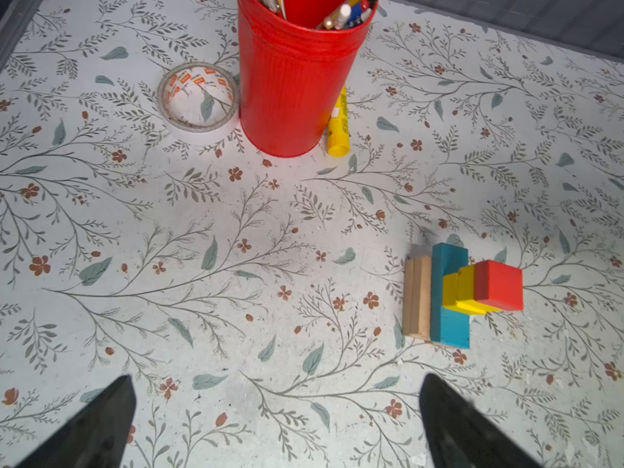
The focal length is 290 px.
Input: If I want the fingers aimed exactly at the tape roll, how do I shift them without going forward? I need it in m.
Output: The end effector points straight at the tape roll after shifting 0.092 m left and 0.064 m up.
Input: how to center the jaws on the red pencil cup? left or right, up or down, how much
I need it in m.
Output: To aim the arm at the red pencil cup, jog it 0.019 m right and 0.096 m up.
Input: How far left or right of the fingertips is the yellow cube at pixel <465, 286>? I need it in m.
Output: Measured left/right from the fingertips, the yellow cube at pixel <465, 286> sits 0.162 m right.
Input: Fingers closer to the red cube at pixel <500, 285> or the brown block at pixel <417, 267>?
Output: From the fingertips, the nearer of the brown block at pixel <417, 267> and the red cube at pixel <500, 285> is the red cube.
Input: distance from camera to the yellow cube at pixel <465, 286>? I need it in m.
Output: The distance between the lens and the yellow cube at pixel <465, 286> is 0.244 m.
Input: Would a 0.7 m advance of the TCP along its approach vector fall short of the tape roll?
Output: No.
